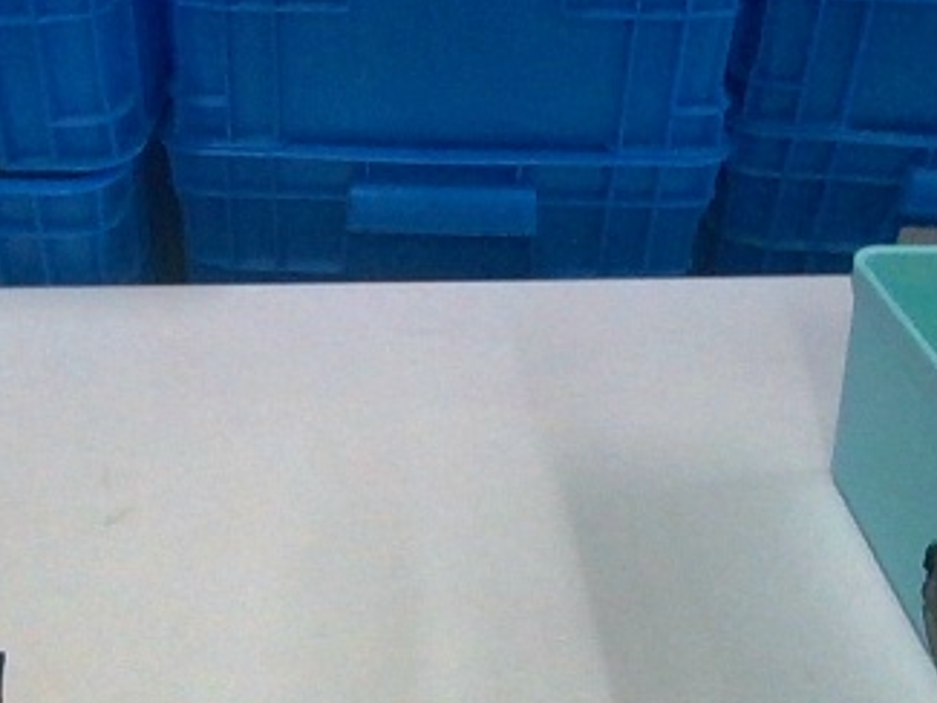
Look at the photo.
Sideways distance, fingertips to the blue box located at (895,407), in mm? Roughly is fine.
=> Close to 178 millimeters to the right.
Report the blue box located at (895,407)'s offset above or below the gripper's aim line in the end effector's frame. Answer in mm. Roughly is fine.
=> Move the gripper 184 millimeters down.
